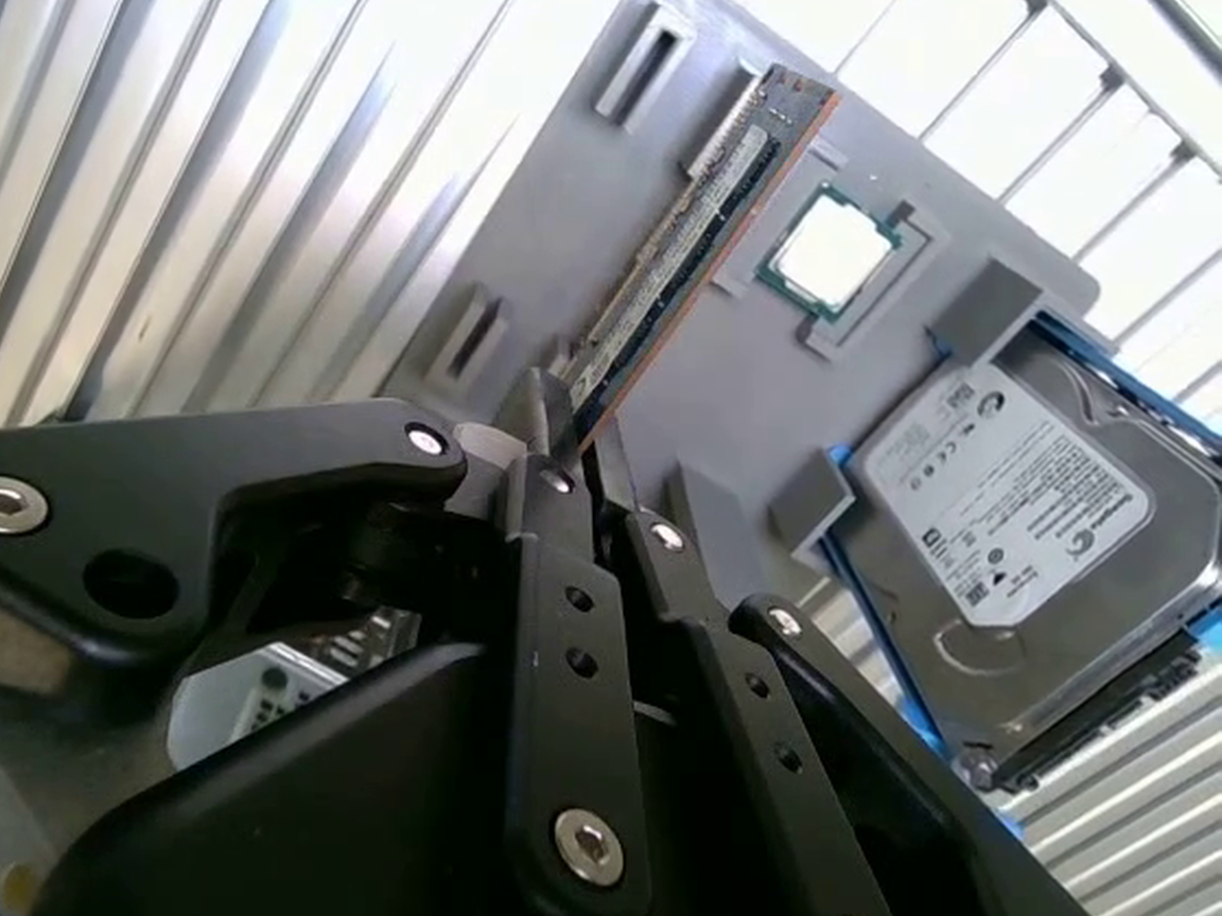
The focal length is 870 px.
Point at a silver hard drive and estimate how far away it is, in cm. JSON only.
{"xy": [1030, 534], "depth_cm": 25.1}
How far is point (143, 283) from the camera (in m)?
0.330
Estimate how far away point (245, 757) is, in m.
0.064
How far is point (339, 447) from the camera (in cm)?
9.8
